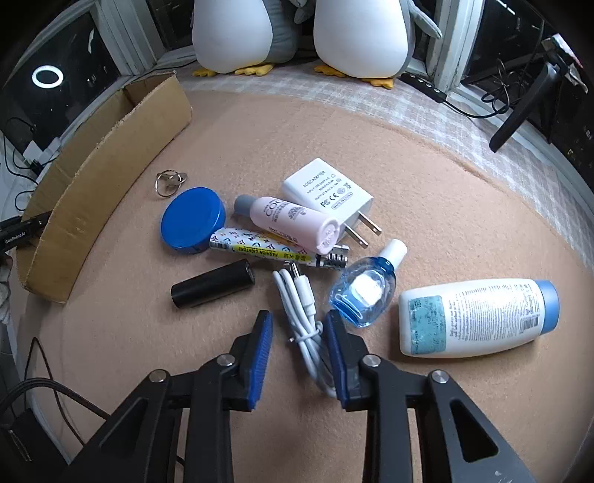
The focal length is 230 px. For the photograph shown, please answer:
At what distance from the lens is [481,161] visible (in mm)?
164

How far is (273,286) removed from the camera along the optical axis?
136mm

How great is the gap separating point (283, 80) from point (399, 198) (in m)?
0.221

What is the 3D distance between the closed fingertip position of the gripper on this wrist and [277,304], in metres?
0.017

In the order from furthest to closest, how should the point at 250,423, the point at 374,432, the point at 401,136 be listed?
the point at 401,136 > the point at 250,423 > the point at 374,432

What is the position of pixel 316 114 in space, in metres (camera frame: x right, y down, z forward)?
(0.018, -0.140, 0.191)

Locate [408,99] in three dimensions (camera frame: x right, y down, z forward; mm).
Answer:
(133, -191, 203)

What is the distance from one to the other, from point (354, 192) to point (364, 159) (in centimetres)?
5.8

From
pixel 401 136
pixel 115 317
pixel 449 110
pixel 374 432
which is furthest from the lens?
pixel 449 110

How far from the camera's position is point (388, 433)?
0.044 metres

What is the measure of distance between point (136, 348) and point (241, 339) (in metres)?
0.102

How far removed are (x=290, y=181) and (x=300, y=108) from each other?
12.1cm

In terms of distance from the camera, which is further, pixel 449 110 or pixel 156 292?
pixel 449 110

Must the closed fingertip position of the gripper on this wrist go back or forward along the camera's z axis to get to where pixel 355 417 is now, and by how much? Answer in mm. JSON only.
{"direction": "back", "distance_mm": 24}

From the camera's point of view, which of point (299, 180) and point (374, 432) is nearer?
point (374, 432)

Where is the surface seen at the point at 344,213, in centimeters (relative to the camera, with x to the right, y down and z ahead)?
(2.6, -2.5, 12.4)

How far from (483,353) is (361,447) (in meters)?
0.093

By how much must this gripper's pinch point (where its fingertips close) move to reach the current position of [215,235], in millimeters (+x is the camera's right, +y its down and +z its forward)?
(-50, -50, 2)

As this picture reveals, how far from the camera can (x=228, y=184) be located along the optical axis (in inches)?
6.59

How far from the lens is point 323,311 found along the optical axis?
0.129 metres

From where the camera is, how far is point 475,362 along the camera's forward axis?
0.106 metres

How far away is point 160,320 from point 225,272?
63 millimetres

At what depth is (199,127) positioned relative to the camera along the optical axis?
20.1cm

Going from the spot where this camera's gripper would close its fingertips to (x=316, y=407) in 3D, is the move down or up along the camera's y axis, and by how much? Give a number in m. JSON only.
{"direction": "down", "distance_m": 0.048}

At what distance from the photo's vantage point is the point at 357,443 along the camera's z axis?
9.9 centimetres

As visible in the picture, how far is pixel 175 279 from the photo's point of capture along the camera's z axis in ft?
0.469
